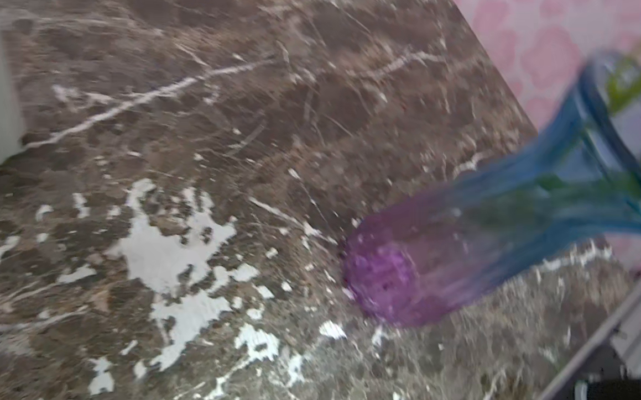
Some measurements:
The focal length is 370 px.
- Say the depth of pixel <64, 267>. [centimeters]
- It's about 23.6 cm away.
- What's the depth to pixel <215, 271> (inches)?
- It's about 11.4 in away.
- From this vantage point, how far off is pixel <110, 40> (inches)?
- Looks like 13.2 in.
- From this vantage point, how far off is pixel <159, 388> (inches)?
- Somewhere near 9.2 in.
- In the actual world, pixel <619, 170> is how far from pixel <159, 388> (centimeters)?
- The distance is about 28.0 cm.
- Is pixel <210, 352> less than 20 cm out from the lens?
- No.
